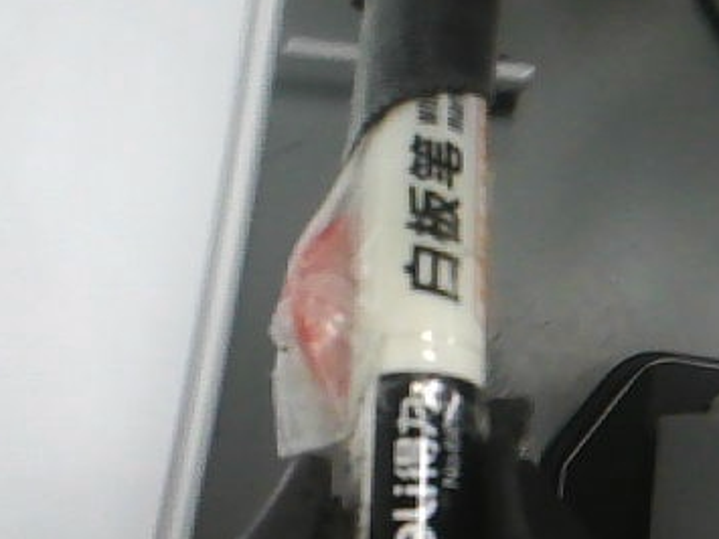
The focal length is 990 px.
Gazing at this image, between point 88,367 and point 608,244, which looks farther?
point 608,244

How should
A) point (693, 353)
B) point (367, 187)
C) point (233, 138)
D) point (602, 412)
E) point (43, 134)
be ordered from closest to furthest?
point (367, 187) → point (43, 134) → point (233, 138) → point (602, 412) → point (693, 353)

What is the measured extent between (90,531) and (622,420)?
693mm

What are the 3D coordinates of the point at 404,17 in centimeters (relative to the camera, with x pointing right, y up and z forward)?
(0.6, 3.5, 13.8)

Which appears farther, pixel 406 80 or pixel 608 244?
pixel 608 244

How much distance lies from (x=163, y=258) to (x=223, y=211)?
0.039 metres

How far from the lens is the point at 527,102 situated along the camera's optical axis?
121.5 centimetres

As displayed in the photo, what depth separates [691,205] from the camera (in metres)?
1.160

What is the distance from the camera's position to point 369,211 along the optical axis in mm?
129

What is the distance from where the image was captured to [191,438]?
0.407m

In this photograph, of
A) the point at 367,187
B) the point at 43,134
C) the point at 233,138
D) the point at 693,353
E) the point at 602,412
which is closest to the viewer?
the point at 367,187

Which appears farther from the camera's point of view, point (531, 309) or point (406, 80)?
point (531, 309)

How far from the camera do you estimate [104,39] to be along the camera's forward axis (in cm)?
38.4

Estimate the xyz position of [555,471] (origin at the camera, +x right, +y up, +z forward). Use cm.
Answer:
(20.0, -20.5, 99.6)

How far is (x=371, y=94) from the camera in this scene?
13.6 cm

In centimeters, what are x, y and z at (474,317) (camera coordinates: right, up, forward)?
(1.4, -0.6, 12.4)

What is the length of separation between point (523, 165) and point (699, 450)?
0.488 metres

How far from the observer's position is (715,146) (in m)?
1.181

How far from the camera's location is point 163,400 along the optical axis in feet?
1.306

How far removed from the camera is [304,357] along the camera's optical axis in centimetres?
13.5

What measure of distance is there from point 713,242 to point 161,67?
0.888 meters

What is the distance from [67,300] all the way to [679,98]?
39.33 inches

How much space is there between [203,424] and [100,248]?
8.6 cm
